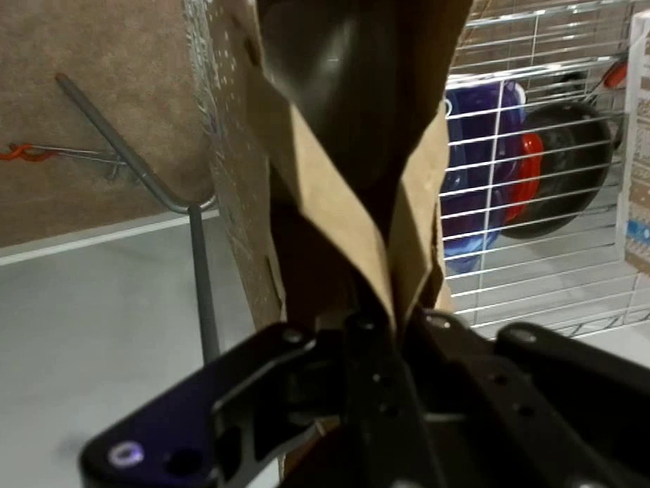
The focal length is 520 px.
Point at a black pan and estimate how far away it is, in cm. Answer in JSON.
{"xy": [570, 162], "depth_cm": 90.2}
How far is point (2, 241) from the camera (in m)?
1.55
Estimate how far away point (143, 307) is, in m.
1.22
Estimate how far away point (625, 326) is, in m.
0.92
